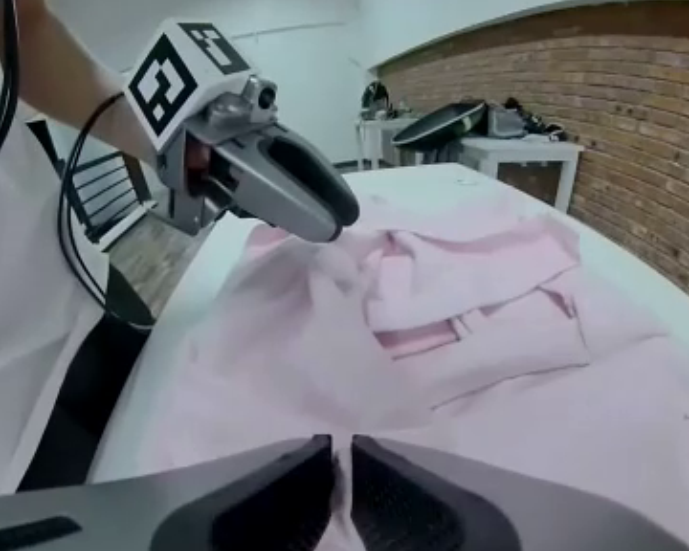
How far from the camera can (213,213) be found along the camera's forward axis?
0.767 feet

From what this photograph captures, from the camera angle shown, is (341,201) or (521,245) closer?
(341,201)

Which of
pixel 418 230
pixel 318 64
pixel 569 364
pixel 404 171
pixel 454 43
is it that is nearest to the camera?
pixel 569 364

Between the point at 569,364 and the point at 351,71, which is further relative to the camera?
the point at 351,71

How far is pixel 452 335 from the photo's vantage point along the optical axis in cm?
21.6

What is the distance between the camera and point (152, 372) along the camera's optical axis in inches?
8.59

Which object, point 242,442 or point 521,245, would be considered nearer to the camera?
point 242,442

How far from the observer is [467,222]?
375mm

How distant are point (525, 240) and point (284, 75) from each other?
14.535ft

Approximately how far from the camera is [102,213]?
319.1cm

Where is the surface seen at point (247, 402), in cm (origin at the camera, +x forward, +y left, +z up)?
(17.5, 6.4, -8.4)

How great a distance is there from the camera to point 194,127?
0.168m

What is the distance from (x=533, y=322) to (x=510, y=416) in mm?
97

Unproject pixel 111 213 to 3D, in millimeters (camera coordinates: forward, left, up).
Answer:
(3326, 3190, 911)

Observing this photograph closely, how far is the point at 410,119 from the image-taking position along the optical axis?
260.0cm

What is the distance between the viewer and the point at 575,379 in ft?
0.521

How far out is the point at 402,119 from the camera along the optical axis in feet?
8.629

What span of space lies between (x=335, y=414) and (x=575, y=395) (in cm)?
15.6

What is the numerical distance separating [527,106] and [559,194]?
1.912ft

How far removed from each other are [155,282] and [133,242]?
1373 millimetres

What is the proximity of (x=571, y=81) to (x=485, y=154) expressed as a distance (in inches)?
27.06

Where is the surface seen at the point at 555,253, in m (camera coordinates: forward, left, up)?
(0.297, -0.248, 0.030)

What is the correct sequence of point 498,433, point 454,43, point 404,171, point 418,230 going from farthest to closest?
point 454,43 → point 404,171 → point 418,230 → point 498,433
